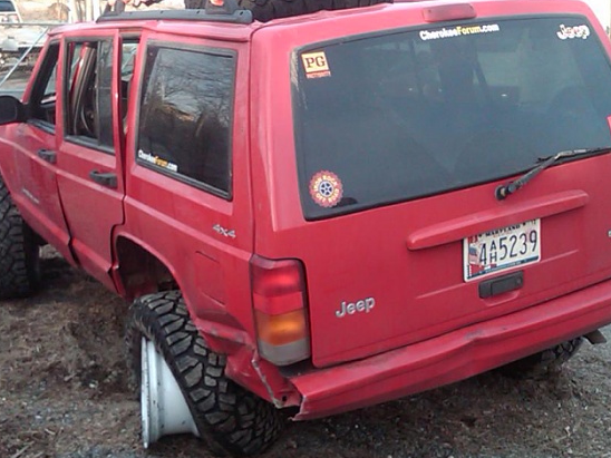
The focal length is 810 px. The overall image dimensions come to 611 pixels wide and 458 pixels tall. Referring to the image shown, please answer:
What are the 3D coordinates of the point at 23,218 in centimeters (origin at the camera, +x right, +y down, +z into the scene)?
(-180, -6, 517)

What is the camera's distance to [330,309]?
267 cm

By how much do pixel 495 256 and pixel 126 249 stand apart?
1705mm

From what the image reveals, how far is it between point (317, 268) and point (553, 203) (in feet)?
3.19

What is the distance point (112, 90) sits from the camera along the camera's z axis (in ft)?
12.3

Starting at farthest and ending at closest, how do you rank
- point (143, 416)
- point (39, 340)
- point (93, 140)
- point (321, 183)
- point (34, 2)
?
point (34, 2) > point (39, 340) > point (93, 140) > point (143, 416) > point (321, 183)

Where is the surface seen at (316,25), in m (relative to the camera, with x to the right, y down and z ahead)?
(0.04, -0.69, 2.75)

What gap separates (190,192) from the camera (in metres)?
3.00

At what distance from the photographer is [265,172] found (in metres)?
2.62

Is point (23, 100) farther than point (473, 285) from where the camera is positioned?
Yes

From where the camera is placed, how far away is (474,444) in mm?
3420

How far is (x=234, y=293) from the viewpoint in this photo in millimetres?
2757

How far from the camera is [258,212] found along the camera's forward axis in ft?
8.63

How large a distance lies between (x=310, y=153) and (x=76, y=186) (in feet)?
6.11

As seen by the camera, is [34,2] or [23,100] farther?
[34,2]

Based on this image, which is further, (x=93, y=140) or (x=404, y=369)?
(x=93, y=140)

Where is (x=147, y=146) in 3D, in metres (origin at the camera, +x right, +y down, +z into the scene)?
(-0.65, -0.34, 3.34)

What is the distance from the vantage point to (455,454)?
3.35 meters

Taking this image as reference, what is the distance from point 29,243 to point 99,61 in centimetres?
182

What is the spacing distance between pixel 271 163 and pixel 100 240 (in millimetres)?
1591

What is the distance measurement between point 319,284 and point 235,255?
30 cm

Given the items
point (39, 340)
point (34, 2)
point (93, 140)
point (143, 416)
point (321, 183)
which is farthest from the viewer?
point (34, 2)

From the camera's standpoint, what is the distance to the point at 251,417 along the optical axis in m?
3.16
